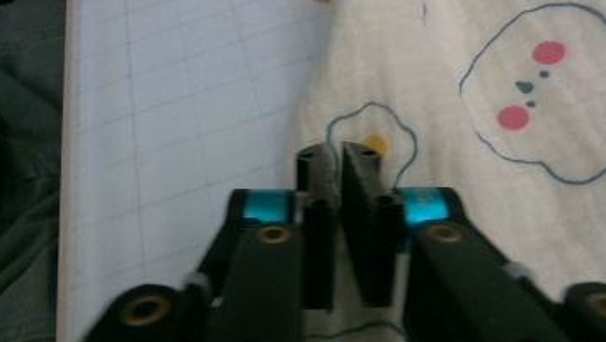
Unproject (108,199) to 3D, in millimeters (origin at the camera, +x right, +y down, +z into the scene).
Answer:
(-68, 10, 128)

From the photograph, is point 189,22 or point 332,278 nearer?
point 332,278

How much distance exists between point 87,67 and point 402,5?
0.440 ft

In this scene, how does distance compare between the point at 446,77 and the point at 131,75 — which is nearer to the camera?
the point at 446,77

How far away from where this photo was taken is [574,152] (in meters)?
0.114

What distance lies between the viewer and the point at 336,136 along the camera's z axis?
0.112m

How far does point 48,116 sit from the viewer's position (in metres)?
0.264

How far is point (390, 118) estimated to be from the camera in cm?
11.3

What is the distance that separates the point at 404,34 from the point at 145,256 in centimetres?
11.3

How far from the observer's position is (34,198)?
0.783ft

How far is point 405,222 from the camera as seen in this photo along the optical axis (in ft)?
0.256

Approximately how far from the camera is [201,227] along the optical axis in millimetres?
118

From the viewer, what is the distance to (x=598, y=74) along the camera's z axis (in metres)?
0.123

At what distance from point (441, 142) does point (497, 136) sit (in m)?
0.032

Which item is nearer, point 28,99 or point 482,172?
point 482,172

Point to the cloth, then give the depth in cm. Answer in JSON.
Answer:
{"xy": [462, 51], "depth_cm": 13.1}

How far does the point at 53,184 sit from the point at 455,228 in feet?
0.860

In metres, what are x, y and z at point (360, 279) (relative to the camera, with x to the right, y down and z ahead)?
(0.013, 0.024, 0.083)
